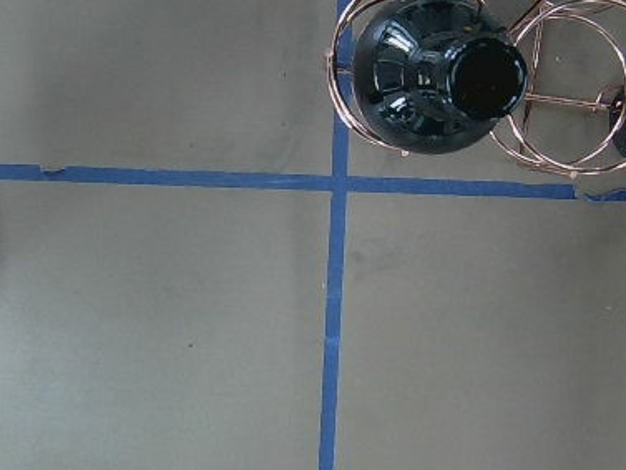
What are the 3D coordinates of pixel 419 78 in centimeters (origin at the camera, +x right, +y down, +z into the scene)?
(4.2, -6.2, 30.4)

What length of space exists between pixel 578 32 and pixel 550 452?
0.278 metres

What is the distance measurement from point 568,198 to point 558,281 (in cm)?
5.5

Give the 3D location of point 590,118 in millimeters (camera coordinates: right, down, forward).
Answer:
(179, -75, 493)

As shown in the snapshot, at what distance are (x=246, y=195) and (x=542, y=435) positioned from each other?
25.5 cm

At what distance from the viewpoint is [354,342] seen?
1.674 feet

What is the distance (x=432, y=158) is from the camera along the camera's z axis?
0.495 metres

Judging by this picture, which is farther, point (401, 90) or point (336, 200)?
point (336, 200)

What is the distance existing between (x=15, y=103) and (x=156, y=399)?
0.210 meters

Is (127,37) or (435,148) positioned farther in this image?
(127,37)

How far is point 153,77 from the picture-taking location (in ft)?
1.603

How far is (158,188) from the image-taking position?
1.632 ft

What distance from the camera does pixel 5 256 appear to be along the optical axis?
19.80 inches

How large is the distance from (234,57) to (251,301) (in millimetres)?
157

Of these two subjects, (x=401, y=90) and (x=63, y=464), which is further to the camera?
(x=63, y=464)

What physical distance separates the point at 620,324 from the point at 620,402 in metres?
0.054

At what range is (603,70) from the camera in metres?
0.489

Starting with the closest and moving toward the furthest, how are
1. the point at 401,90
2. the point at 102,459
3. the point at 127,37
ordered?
the point at 401,90, the point at 127,37, the point at 102,459

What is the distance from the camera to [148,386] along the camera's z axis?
513 mm

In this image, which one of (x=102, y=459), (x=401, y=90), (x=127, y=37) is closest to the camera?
(x=401, y=90)

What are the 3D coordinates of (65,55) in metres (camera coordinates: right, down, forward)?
(-0.155, -0.112, 0.487)

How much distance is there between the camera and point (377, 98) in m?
0.330

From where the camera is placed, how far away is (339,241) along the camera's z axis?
50.2 cm
